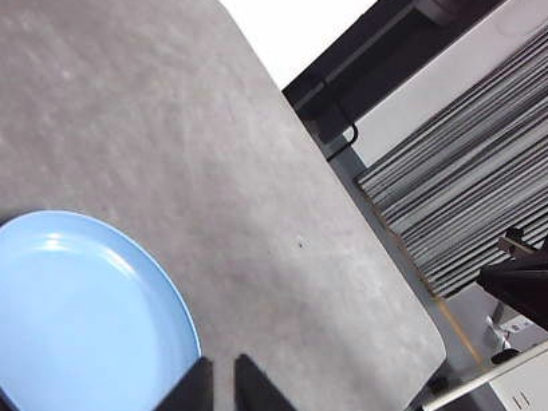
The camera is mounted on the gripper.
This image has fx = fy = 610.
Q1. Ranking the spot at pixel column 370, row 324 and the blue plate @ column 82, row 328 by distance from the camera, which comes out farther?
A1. spot at pixel column 370, row 324

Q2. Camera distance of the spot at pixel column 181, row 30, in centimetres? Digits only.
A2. 94.6

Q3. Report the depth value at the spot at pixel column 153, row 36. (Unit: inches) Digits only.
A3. 33.5

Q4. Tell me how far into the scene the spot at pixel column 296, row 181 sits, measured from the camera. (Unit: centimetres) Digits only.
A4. 94.7

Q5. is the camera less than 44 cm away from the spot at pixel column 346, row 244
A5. nope

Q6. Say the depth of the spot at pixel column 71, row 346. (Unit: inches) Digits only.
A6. 16.9

